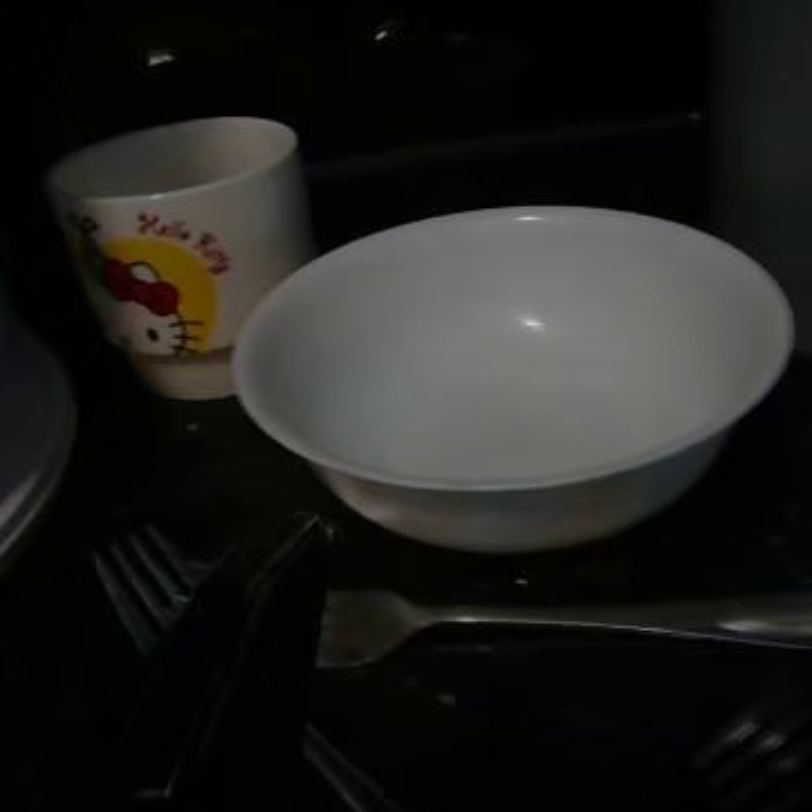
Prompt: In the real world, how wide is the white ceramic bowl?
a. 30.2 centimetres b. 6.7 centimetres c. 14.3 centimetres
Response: c

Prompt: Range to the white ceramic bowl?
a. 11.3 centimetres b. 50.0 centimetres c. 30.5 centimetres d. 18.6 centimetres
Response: c

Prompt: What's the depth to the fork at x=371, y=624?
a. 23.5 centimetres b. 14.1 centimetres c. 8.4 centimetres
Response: a

